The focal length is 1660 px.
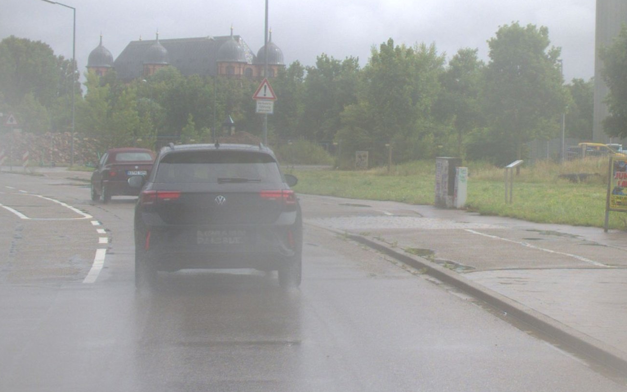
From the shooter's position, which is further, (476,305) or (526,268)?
(526,268)

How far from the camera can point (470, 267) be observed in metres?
19.5

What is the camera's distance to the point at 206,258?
54.1 ft

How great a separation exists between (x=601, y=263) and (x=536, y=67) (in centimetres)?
5404

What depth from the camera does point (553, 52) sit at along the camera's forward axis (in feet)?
237

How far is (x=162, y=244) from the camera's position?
16554 mm

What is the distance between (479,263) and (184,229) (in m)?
5.11

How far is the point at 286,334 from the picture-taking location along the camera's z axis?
1668 centimetres

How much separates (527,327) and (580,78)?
197ft

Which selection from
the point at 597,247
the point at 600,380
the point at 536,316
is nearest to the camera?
the point at 600,380

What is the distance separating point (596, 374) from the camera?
11.2 meters

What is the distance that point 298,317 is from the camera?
16691 millimetres

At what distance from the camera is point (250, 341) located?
652 inches

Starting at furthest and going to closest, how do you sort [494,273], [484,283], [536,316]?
[494,273] → [484,283] → [536,316]

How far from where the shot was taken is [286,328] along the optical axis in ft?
54.3

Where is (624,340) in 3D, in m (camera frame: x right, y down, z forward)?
(2.37, 1.09, 12.62)

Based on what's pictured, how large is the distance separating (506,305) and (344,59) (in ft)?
134

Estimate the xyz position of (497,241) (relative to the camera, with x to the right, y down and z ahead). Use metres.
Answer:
(2.70, 0.67, 24.33)

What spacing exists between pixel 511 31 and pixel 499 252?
51219mm

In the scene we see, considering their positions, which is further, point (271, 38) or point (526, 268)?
point (271, 38)

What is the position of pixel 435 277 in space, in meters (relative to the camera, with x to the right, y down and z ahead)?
(1.44, 0.95, 19.48)

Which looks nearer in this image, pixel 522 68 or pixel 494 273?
pixel 494 273

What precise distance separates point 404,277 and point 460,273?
0.76 m
